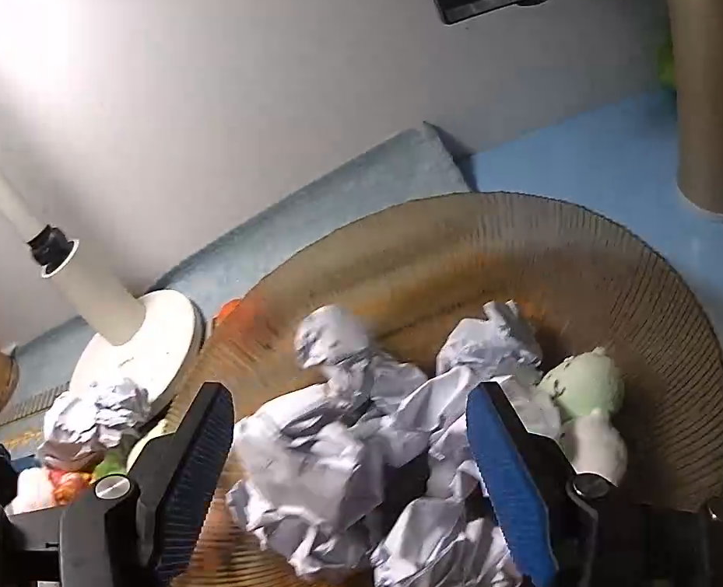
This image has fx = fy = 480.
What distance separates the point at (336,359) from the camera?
about 23.6 centimetres
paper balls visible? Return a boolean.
true
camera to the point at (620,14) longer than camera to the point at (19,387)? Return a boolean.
false
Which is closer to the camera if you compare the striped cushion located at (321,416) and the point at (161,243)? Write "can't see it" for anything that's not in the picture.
can't see it
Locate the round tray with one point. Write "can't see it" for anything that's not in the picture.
(653,308)
